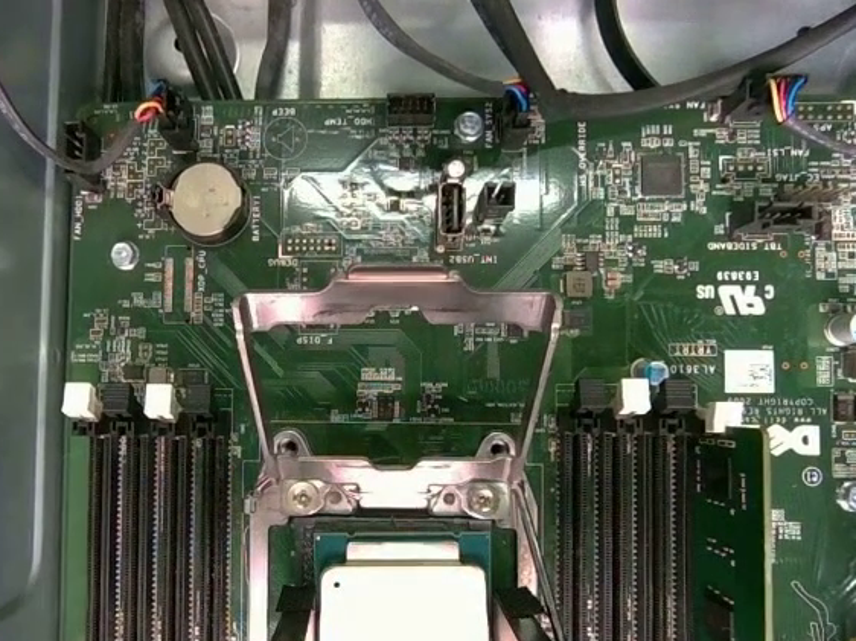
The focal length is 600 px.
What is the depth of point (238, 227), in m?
0.163
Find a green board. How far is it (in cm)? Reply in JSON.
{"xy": [631, 204], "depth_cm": 16.2}
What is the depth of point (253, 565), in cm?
16.0
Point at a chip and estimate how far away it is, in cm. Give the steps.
Position in the image: (661, 171)
Endpoints: (640, 175), (683, 175)
Span in the image = 683 - 640 = 43 px
Real span ~ 1.1 cm
Depth = focal length * real span / span in the image = 600 * 1.1 / 43 = 15.3 cm
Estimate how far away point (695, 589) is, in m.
0.149
